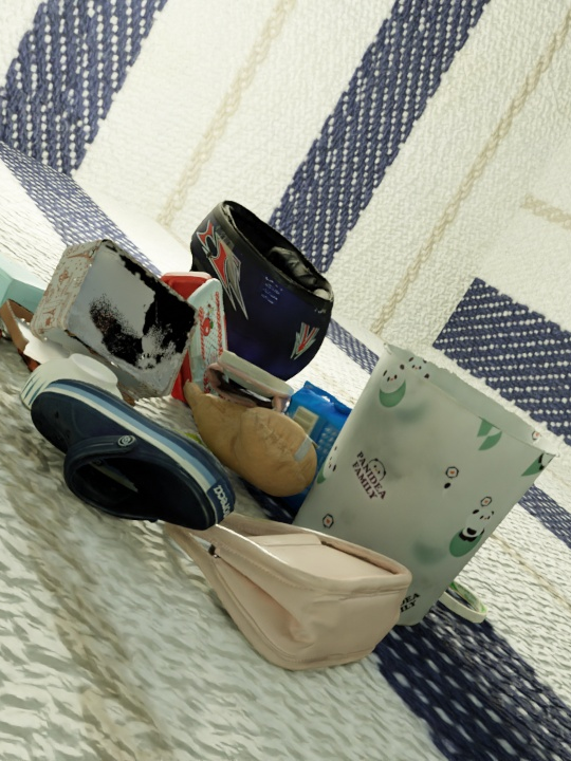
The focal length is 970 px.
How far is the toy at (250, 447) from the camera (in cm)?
115.8
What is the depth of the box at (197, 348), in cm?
130.5
